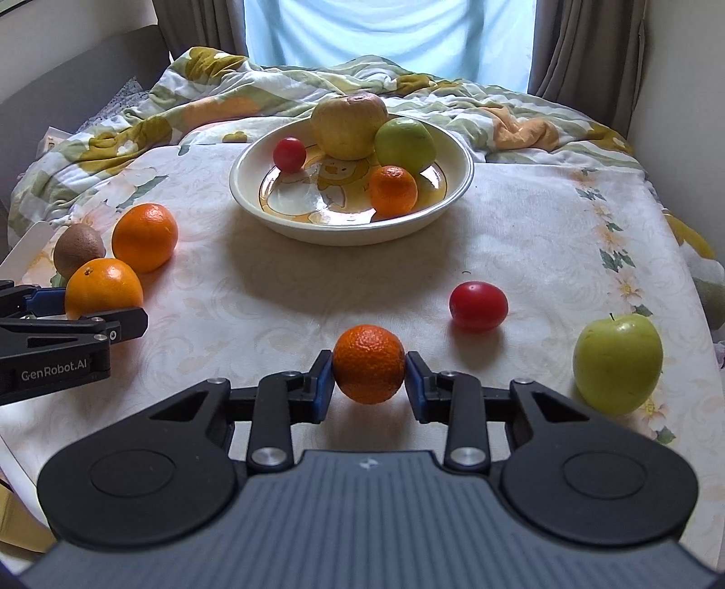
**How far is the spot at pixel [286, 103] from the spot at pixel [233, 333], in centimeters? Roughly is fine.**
83 centimeters

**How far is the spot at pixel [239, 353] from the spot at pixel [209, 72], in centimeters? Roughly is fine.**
108 centimeters

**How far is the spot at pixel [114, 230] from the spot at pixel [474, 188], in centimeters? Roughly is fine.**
30 centimeters

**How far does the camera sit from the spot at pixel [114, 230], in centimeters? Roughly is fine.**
20 centimeters

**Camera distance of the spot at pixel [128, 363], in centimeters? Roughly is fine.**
17 centimeters

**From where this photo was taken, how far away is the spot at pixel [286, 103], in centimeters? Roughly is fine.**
82 centimeters

